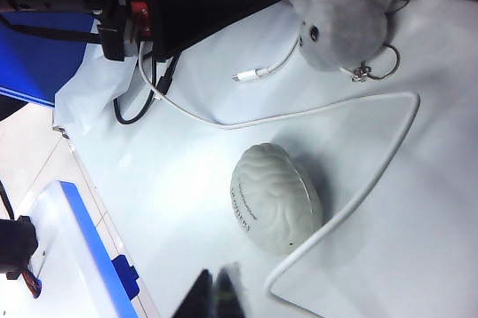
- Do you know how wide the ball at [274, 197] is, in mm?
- 66 millimetres
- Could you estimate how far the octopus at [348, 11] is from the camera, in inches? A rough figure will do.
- 10 inches
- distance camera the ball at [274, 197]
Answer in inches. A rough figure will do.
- 9 inches
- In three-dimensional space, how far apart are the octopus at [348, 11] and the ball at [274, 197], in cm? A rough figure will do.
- 12 centimetres
